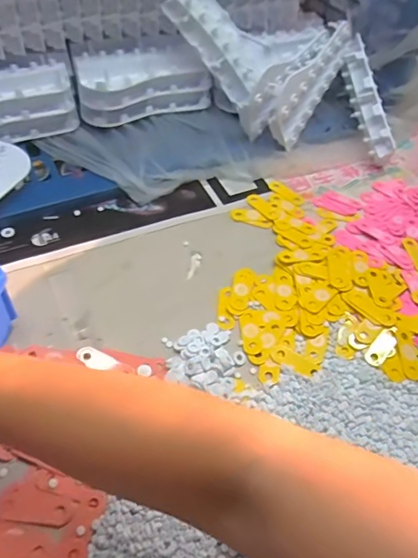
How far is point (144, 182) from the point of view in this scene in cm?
66.1

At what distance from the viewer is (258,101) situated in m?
0.684

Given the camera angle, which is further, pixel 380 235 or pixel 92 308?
pixel 380 235

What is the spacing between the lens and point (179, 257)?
0.612m

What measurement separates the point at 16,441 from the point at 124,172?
464mm

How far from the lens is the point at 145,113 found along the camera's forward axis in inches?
30.10

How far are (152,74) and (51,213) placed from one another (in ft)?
0.945

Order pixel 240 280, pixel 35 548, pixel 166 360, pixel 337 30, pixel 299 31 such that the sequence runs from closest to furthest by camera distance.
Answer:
pixel 35 548, pixel 166 360, pixel 240 280, pixel 337 30, pixel 299 31

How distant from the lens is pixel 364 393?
1.611ft

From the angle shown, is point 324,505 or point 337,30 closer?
point 324,505

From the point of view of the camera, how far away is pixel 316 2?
2.923 feet

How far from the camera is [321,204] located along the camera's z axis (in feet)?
2.316

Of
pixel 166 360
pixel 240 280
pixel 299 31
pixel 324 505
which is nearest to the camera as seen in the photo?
pixel 324 505

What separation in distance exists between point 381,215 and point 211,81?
0.377m

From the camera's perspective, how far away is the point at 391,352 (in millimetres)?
527

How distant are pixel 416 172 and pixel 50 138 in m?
0.634

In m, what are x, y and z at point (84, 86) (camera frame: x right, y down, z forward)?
(-0.191, -0.295, 0.681)

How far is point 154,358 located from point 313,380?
180mm

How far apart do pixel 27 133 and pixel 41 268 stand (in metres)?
0.258

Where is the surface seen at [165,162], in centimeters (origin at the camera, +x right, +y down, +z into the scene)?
(-6.7, -17.7, 67.9)

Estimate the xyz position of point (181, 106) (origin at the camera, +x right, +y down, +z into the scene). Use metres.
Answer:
(-0.050, -0.309, 0.793)

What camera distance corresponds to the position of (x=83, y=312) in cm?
54.6

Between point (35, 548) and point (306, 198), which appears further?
point (306, 198)
